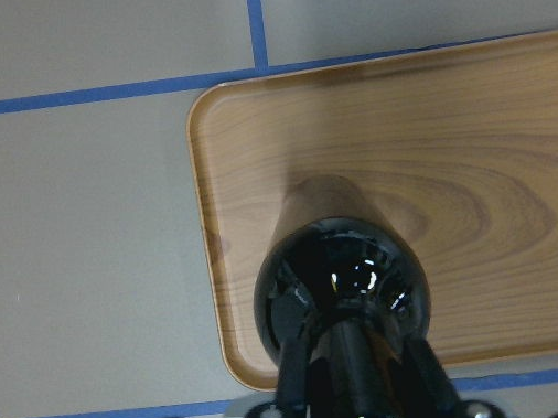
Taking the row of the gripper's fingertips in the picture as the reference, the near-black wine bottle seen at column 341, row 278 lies above it.
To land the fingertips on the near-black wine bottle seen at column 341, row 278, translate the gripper 0.003 meters to the left, 0.021 meters up and 0.031 meters forward.
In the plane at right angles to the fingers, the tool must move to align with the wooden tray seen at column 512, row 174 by 0.127 meters to the right and 0.044 meters up.
